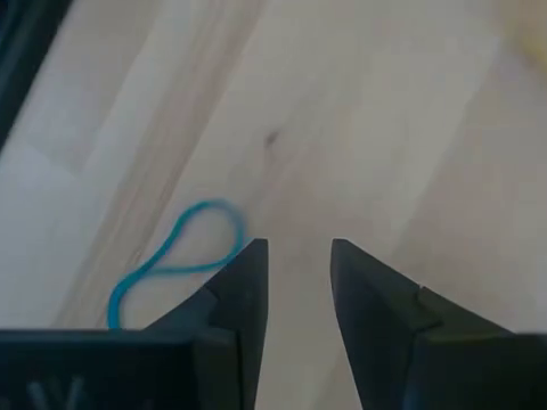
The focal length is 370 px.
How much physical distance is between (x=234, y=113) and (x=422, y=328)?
0.122m

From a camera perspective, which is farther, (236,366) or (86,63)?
(86,63)

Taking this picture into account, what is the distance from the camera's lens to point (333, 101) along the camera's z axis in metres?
0.153

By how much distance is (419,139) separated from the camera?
14.7 cm

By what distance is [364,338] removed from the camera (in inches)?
3.24

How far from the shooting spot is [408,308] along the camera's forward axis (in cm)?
6.9

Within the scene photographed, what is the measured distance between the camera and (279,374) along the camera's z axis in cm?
14.8

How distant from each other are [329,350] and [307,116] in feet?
0.309

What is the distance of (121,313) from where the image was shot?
0.526ft

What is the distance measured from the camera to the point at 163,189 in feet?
0.531

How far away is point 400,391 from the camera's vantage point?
6.7cm

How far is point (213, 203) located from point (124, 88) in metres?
0.070

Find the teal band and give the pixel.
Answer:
(178,268)

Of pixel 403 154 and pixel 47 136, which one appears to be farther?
pixel 47 136

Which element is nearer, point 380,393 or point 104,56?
point 380,393

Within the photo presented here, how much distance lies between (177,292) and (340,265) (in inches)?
3.41

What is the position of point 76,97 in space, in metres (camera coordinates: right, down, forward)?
(-0.094, -0.051, 0.173)

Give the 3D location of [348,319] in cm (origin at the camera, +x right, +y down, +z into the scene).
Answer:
(1.8, 2.8, 9.2)
